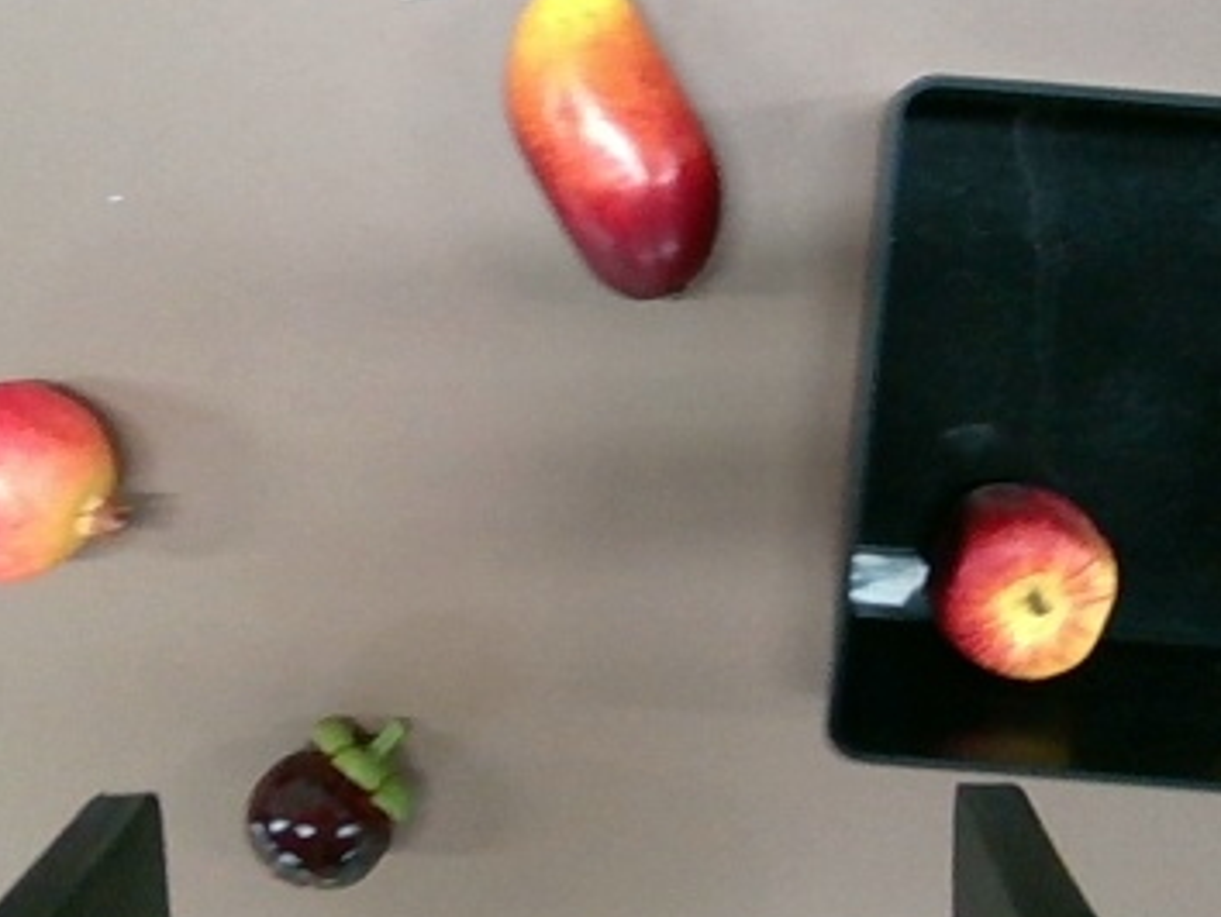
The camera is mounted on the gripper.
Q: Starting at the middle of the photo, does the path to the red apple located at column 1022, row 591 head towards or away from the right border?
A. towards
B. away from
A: A
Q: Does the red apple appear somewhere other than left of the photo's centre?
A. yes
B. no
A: A
